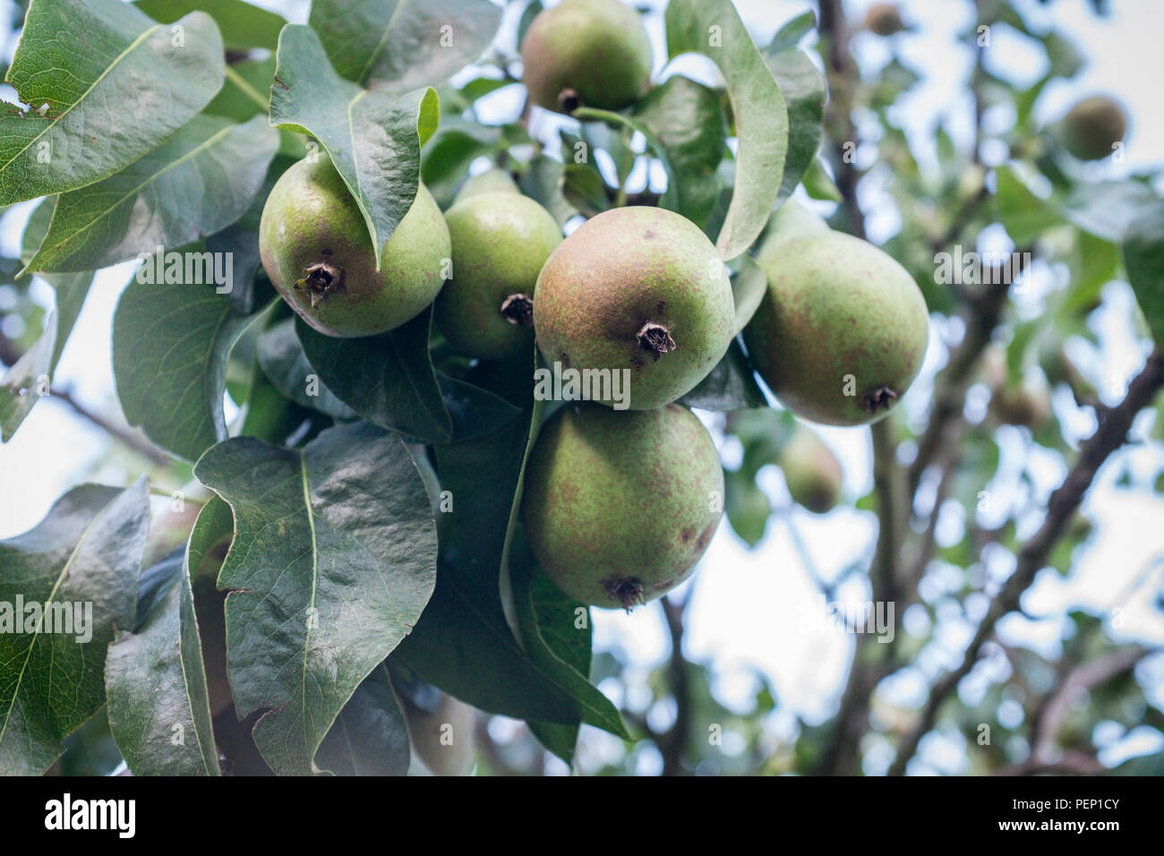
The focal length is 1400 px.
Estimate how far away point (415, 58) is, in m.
0.394
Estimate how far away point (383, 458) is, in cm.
35.1
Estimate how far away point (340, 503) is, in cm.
34.5
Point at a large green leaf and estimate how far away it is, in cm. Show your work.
Position in the image: (317, 577)
Edge pixels: (286, 773), (341, 426)
Size in pixels = √((341 − 286)² + (773 − 426)²) = 351 px
Actual size ≈ 8.3 cm
Distance from the camera = focal length × actual size / size in pixels = 1400 × 8.3 / 351 = 33.1 cm
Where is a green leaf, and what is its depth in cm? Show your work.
Position in the image: (554, 629)
Edge pixels: (536, 402), (571, 762)
Size in pixels = √((571 − 536)² + (762 − 402)²) = 362 px
Actual size ≈ 9.5 cm
Distance from the camera = focal length × actual size / size in pixels = 1400 × 9.5 / 362 = 36.7 cm
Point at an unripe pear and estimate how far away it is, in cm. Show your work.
Position in the image: (621, 500)
Edge pixels: (559, 587), (687, 410)
Size in pixels = √((687 − 559)² + (587 − 410)²) = 218 px
Actual size ≈ 5.4 cm
Distance from the camera = focal length × actual size / size in pixels = 1400 × 5.4 / 218 = 34.7 cm
